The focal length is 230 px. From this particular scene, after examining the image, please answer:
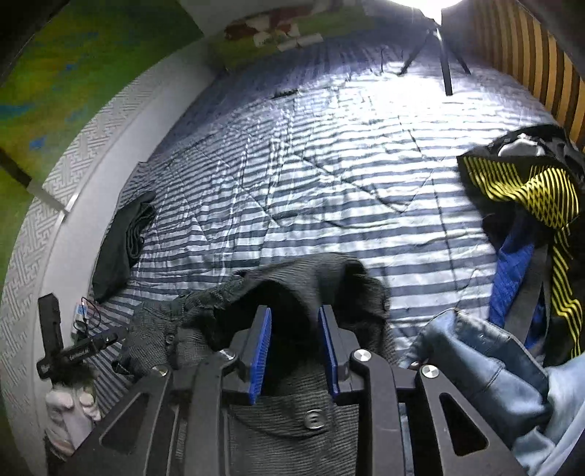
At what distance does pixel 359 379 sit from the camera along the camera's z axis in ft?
0.22

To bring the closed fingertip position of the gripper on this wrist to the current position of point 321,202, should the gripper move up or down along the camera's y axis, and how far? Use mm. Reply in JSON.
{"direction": "up", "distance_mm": 101}

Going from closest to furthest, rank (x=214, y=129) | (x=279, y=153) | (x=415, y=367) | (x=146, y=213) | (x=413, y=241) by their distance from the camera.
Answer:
(x=415, y=367) → (x=413, y=241) → (x=279, y=153) → (x=146, y=213) → (x=214, y=129)

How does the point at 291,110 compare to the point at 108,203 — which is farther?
the point at 108,203

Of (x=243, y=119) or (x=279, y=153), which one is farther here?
(x=243, y=119)

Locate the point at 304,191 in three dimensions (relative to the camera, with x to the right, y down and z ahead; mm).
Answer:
(15, -85, 298)

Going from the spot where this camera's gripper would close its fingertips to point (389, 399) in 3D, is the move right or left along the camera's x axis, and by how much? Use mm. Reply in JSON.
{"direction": "right", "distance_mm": 28}

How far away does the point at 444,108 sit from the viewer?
25.8 centimetres

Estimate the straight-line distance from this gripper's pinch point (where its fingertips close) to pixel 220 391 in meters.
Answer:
0.07

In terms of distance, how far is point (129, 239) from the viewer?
16.76 inches

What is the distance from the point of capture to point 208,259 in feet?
1.06

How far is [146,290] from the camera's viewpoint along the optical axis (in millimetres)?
378

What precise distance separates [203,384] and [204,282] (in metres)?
0.27

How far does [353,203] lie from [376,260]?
0.08 m

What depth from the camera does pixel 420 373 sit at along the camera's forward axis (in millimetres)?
62

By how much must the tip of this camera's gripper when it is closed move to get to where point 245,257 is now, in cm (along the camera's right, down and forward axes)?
(-6.2, -3.3, 16.3)

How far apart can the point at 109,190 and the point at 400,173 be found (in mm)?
990

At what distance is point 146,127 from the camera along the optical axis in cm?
78.0

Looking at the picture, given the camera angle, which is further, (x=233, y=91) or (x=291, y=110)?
(x=233, y=91)

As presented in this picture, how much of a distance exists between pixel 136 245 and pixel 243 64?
3.708 feet

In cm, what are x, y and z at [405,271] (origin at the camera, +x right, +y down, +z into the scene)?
(10.8, 1.6, 20.0)

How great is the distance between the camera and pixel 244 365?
7.1 centimetres

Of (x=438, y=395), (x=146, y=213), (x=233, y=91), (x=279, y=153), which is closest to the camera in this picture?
(x=438, y=395)

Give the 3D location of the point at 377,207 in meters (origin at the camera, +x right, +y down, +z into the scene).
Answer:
(0.095, -0.054, 0.242)

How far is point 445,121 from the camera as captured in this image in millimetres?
247

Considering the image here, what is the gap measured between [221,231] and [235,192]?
7.6 centimetres

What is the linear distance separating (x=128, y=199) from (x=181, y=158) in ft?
1.00
